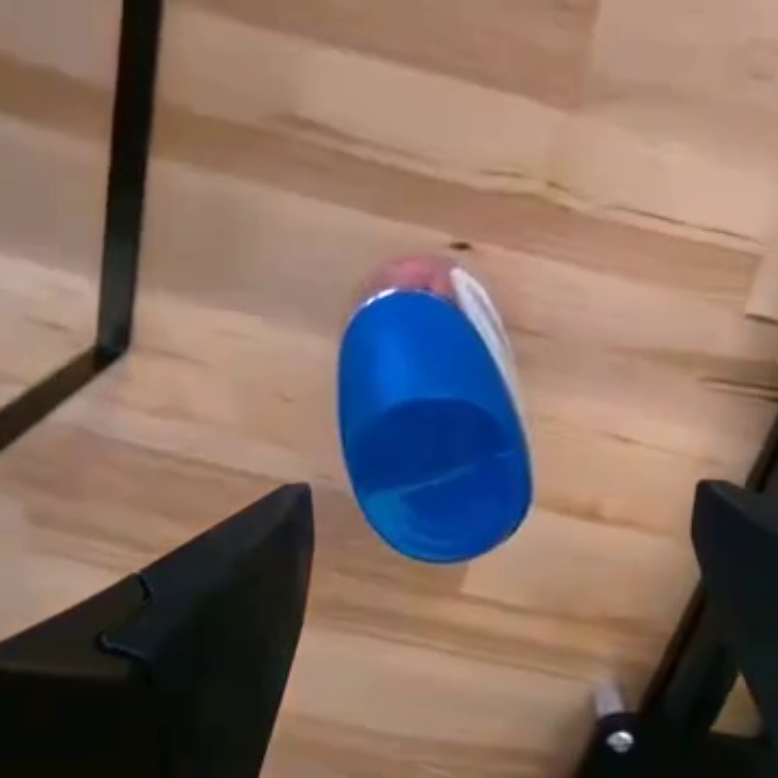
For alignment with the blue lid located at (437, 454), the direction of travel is left.
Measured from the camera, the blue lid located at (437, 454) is 152mm away.
